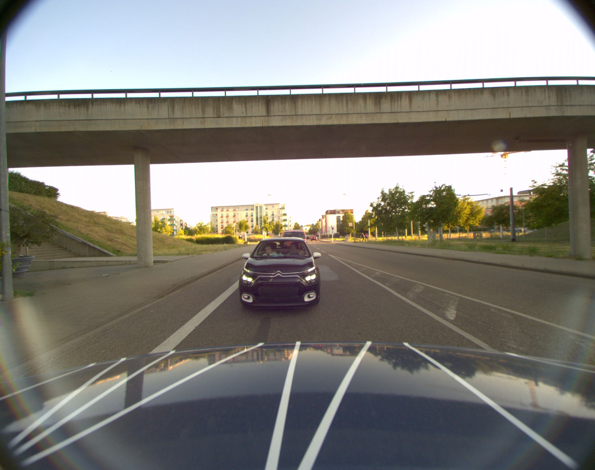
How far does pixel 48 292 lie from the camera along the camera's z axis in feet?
20.1

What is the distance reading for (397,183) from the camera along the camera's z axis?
26.3m

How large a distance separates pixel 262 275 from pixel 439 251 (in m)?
17.0

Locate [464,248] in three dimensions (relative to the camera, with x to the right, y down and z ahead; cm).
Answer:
(1405, 93, 1776)

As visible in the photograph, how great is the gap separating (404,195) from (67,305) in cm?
2834

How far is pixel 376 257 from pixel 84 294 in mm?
14215

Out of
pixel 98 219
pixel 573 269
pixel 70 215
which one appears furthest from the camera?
pixel 98 219

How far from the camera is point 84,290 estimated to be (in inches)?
245

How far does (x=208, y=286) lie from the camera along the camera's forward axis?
271 inches

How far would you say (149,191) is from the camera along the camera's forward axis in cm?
1004

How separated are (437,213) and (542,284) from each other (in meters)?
14.2

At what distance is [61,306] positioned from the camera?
16.4ft

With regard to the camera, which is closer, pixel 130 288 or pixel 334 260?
pixel 130 288

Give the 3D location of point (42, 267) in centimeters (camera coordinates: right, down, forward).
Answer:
(-1364, 158, 1112)

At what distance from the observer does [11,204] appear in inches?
600

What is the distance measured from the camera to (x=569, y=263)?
30.4 feet

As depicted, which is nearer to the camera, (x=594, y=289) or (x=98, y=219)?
(x=594, y=289)

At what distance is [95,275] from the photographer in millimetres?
8779

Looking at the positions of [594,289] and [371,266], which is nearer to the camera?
[594,289]

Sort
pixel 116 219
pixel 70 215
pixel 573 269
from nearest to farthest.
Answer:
pixel 573 269 → pixel 70 215 → pixel 116 219

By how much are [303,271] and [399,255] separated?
44.7 feet

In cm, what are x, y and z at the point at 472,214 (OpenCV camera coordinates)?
(3815, -490, 4573)

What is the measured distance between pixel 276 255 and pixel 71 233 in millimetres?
17917
